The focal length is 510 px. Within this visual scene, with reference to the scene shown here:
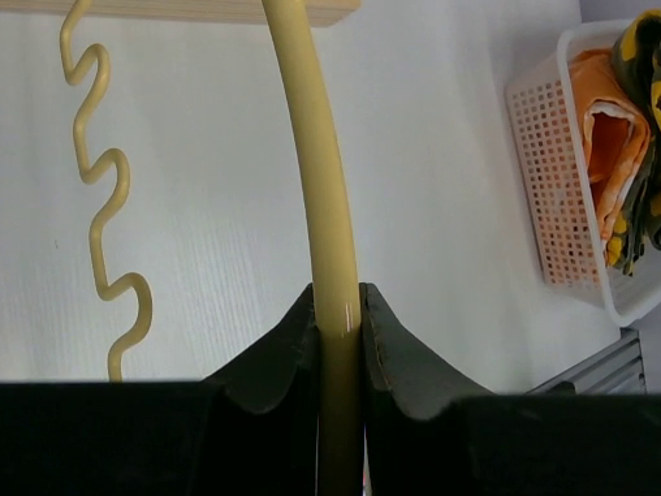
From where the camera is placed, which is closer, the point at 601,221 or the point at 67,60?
the point at 67,60

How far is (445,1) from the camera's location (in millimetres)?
575

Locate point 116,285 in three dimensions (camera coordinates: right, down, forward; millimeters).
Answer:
(-153, 27, 366)

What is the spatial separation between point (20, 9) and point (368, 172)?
31.0cm

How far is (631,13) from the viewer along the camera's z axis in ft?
2.413

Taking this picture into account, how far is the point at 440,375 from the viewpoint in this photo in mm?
84

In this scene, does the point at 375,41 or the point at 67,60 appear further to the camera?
the point at 375,41

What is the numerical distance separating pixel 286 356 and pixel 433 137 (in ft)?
1.643

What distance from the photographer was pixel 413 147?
539mm

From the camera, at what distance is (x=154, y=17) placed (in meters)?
0.381

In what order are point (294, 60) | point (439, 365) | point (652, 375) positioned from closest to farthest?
1. point (439, 365)
2. point (294, 60)
3. point (652, 375)

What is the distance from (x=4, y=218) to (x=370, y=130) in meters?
0.322

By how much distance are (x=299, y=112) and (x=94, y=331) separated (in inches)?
12.05

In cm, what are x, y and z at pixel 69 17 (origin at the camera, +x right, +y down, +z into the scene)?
(-17.5, -15.4, 33.5)

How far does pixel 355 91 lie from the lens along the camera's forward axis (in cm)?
49.7

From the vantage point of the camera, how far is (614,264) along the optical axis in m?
0.600

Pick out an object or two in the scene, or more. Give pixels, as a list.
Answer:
- hanger (311, 152)

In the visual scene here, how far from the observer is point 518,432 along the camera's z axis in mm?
32
